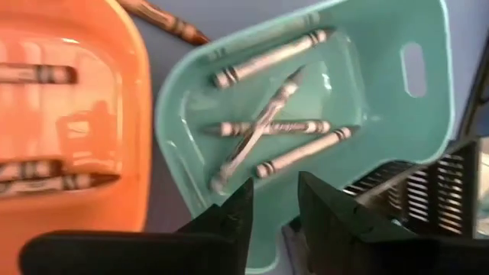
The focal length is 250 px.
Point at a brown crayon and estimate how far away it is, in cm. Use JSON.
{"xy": [17, 73], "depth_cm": 10.8}
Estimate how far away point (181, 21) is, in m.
0.132
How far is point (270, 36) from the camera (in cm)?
14.5
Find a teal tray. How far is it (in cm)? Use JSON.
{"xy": [352, 92], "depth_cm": 18.5}
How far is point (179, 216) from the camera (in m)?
0.158
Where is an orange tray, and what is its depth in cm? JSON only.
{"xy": [80, 123], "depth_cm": 12.5}
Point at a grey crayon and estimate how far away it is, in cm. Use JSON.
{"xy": [289, 87], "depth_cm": 16.2}
